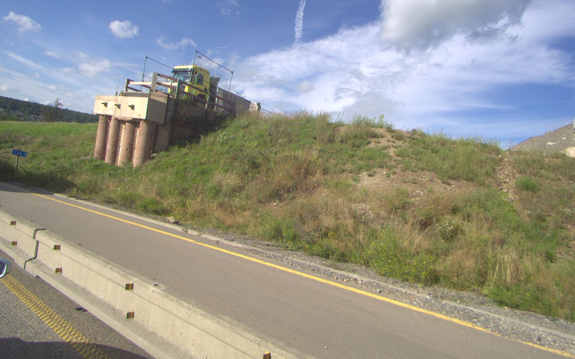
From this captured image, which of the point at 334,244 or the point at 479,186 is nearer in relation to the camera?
the point at 334,244

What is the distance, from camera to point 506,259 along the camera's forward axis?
704cm

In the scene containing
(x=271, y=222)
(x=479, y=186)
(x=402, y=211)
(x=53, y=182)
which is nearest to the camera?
(x=271, y=222)

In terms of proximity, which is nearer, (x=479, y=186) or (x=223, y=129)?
(x=479, y=186)

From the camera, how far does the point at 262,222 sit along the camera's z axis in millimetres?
8181

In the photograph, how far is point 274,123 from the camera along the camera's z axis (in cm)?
1847

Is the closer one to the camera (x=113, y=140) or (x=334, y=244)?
(x=334, y=244)

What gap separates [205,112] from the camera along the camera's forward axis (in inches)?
798

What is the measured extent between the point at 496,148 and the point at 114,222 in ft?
59.2

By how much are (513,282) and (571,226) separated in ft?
25.3

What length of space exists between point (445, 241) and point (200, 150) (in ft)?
45.5

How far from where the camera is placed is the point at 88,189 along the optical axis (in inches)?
505

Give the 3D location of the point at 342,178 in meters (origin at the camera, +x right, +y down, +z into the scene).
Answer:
(2.13, -0.36, 11.80)

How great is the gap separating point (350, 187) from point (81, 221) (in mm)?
8275

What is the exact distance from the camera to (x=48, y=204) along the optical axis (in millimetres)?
8960

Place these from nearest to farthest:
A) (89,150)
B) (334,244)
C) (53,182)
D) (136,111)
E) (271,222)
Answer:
1. (334,244)
2. (271,222)
3. (53,182)
4. (136,111)
5. (89,150)

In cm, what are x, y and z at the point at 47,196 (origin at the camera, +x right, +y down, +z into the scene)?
(-873, 31, 1071)

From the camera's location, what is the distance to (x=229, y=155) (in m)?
16.2

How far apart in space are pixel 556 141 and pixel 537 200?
10172 millimetres

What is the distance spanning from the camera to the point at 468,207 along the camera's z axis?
10108 mm

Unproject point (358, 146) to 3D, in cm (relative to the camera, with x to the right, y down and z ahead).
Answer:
(338, -193, 1438)

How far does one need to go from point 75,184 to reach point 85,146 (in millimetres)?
12726

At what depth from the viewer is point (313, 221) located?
7.28m
